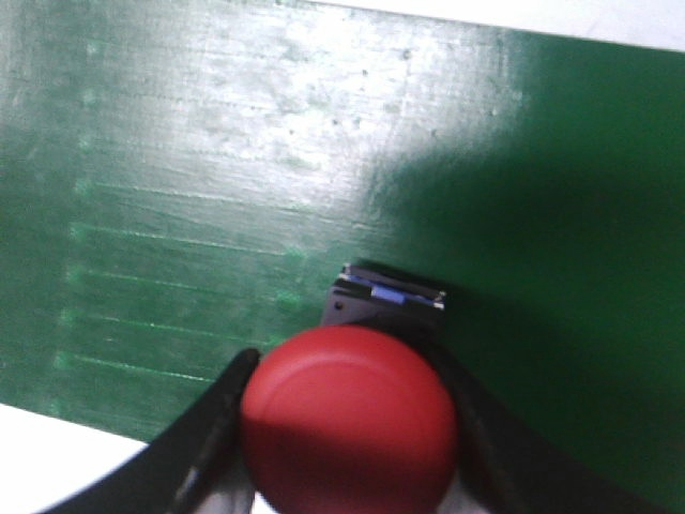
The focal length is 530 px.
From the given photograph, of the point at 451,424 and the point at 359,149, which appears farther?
the point at 359,149

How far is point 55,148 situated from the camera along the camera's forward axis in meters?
0.18

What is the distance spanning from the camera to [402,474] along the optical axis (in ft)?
0.27

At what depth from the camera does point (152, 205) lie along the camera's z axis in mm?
172

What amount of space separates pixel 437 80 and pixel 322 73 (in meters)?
0.03

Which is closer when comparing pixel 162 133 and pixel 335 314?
pixel 335 314

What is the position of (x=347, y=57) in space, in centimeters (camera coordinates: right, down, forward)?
(0.2, -5.5, 15.7)

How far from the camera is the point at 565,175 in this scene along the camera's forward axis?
0.493 feet

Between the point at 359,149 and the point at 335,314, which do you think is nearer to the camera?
the point at 335,314

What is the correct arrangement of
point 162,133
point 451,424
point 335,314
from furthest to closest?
point 162,133
point 335,314
point 451,424

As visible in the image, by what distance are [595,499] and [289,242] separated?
0.12 metres

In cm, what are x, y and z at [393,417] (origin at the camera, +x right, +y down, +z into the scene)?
(0.9, 2.8, 8.4)

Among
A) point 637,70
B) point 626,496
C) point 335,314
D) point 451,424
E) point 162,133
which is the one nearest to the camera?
point 626,496

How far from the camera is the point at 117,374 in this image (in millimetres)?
181

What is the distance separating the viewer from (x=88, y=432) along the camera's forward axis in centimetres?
18.6

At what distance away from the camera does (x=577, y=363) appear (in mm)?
156

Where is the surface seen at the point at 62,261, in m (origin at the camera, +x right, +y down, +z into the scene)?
(-0.094, 0.006, 0.180)

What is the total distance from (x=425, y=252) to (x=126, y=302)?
0.10 m

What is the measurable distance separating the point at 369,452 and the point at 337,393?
0.40 inches

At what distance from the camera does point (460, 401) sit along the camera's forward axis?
8.9 cm

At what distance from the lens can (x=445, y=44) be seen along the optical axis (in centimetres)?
15.2

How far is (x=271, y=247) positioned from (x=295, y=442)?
88mm

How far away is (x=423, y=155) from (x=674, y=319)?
0.09m
